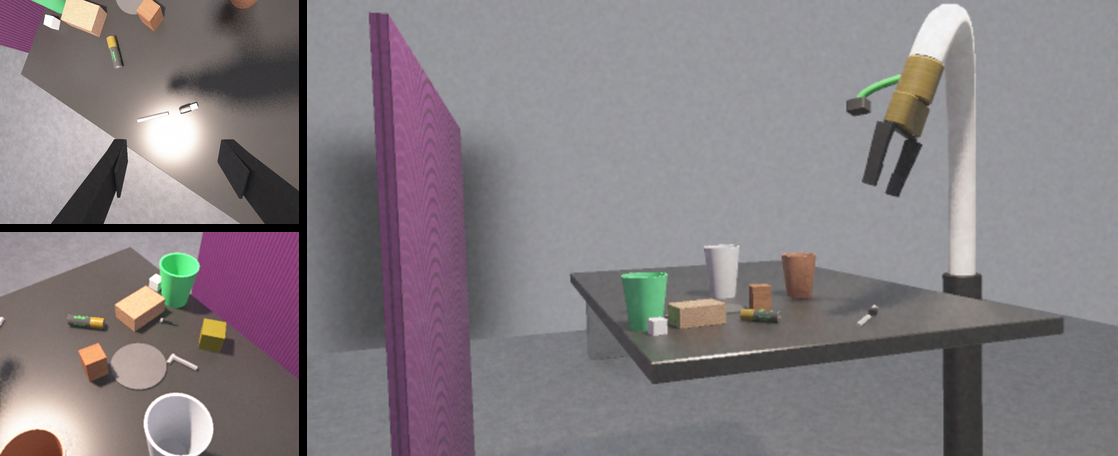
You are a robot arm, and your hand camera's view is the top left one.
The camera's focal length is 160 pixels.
**Question:** Pixel <115, 96> — depth?
Options: 15 in | 32 in
**Answer:** 15 in

**Question:** How far is the block near <150, 14> to the plug near <188, 108>?
Options: 4 in | 8 in
**Answer:** 8 in

**Question:** Tell me whether pixel <99, 147> is closer to the camera than the box near <84, 16>.
Options: No | Yes
**Answer:** No

**Question:** If I'm looking through this camera, how far away is the plug near <188, 108>?
Options: 27 in | 3 in | 7 in | 13 in
**Answer:** 13 in

**Question:** Report the point-to-point distance between the box near <84, 16> and pixel <99, 147>.
Options: 12 in | 108 in | 25 in | 52 in
**Answer:** 52 in

**Question:** Depth to the battery near <114, 52>, please.
Options: 3 in | 14 in | 7 in
**Answer:** 14 in

**Question:** depth of the block near <150, 14>
Options: 17 in | 12 in
**Answer:** 12 in

